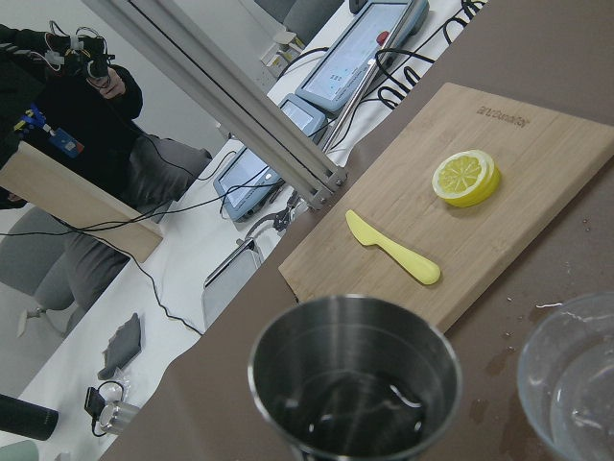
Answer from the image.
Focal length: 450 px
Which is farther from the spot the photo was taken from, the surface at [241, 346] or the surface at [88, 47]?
The surface at [88, 47].

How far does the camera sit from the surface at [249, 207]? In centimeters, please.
93.5 centimetres.

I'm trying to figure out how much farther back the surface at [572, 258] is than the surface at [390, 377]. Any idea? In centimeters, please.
14.9 centimetres.

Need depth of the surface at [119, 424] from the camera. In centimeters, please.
81.7 centimetres.

